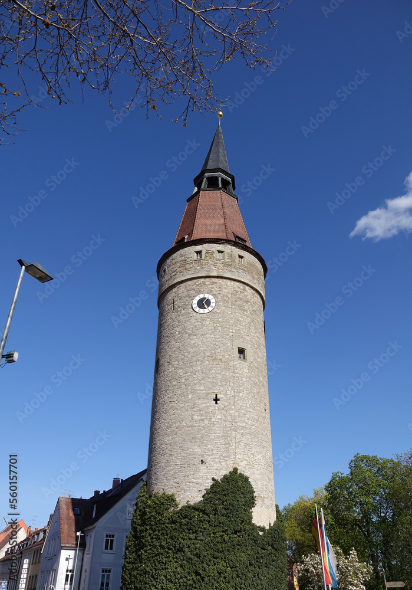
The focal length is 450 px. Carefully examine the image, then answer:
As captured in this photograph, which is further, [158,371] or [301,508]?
[301,508]

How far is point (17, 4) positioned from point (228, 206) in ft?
70.3

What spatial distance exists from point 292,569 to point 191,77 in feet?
194

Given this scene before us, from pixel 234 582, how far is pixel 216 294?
11.4 metres

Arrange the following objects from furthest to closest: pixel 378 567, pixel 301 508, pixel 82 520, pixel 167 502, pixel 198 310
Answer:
pixel 301 508 > pixel 82 520 > pixel 378 567 > pixel 198 310 > pixel 167 502

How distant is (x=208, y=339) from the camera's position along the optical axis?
20.1 m

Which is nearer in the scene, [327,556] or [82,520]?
[327,556]

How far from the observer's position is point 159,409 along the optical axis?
65.2ft

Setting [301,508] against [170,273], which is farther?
[301,508]

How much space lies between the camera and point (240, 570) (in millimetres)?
15992

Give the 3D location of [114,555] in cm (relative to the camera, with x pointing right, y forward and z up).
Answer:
(-623, 3095, -1773)

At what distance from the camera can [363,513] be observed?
1276 inches

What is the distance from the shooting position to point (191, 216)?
86.2ft

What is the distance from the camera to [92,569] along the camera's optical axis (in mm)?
30172

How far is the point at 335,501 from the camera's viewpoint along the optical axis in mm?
33969

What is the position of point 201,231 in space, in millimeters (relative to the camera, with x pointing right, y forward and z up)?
(-250, 24125, 3365)

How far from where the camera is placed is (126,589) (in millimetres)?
17172

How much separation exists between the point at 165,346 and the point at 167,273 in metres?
4.28

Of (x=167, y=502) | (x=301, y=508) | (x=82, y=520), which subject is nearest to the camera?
(x=167, y=502)

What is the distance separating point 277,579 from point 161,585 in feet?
14.7

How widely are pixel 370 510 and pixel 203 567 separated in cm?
2112

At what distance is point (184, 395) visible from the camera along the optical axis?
63.1 ft

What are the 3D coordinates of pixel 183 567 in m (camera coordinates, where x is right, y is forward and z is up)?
(-0.81, 16.02, -9.59)
